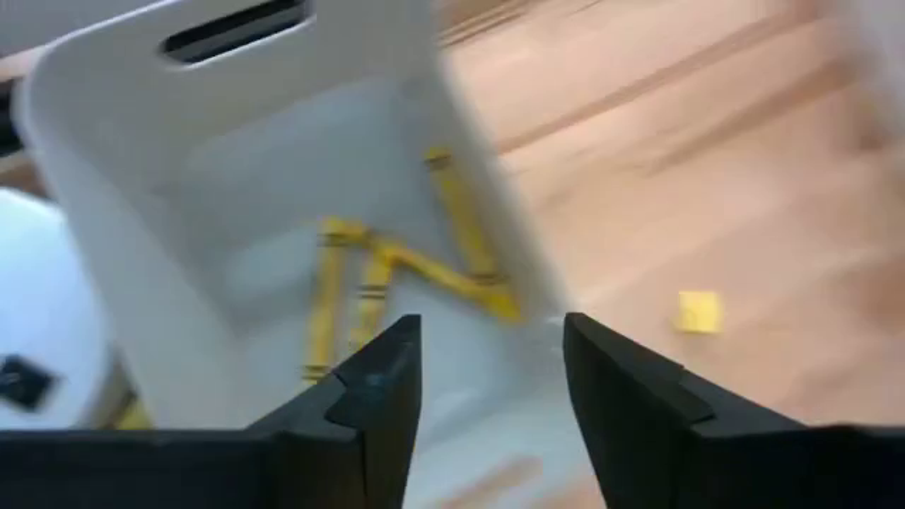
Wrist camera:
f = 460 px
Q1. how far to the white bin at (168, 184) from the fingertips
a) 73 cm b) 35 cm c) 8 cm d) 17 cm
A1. d)

